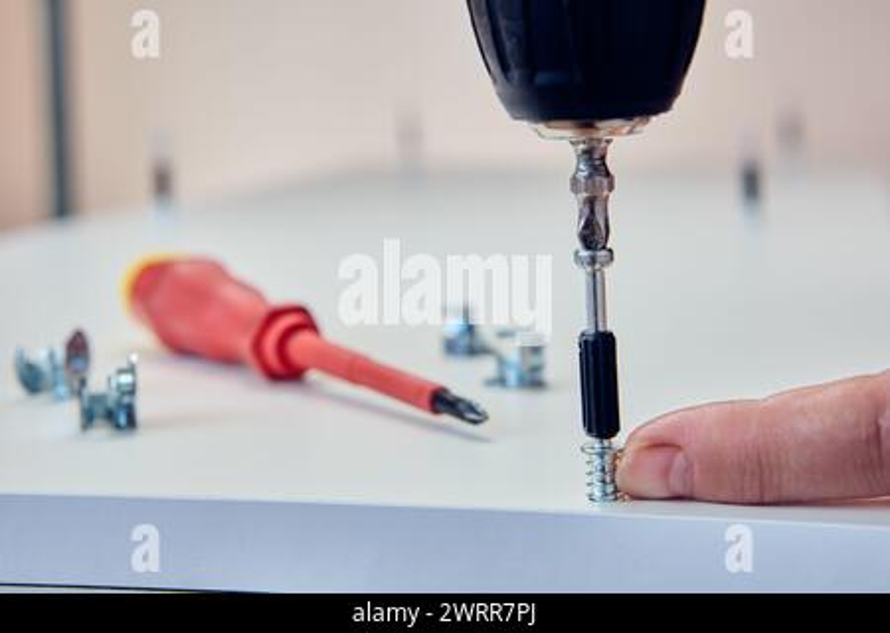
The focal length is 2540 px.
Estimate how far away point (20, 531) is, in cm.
44.6
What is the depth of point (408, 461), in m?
0.475
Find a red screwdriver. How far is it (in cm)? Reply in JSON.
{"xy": [264, 333], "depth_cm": 56.2}
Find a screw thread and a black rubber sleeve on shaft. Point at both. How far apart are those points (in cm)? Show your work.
Screw thread: pixel (602, 469), depth ≈ 44.0 cm
Black rubber sleeve on shaft: pixel (600, 384), depth ≈ 43.1 cm
Offset across the image ≈ 1.5 cm
Depth offset = 44.0 - 43.1 = 0.9 cm
Distance = √(offset across the image² + depth offset²) = √(1.5² + 0.9²) = 1.7 cm
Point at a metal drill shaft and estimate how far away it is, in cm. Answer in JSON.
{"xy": [596, 333], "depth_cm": 42.9}
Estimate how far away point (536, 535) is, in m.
0.431
